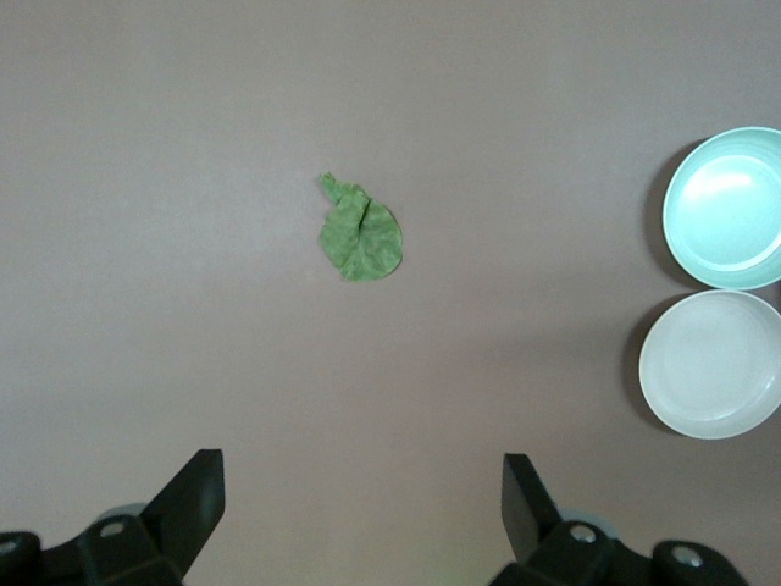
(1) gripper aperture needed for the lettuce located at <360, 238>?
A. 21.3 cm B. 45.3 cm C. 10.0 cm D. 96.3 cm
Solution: C.
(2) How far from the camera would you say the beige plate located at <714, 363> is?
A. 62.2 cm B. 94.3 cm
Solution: A.
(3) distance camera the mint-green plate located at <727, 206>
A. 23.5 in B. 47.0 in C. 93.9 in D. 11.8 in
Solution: A.
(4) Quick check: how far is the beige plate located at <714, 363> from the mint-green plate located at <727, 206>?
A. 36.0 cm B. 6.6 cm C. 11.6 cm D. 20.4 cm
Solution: D.
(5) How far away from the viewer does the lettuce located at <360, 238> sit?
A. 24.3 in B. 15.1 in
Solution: A.
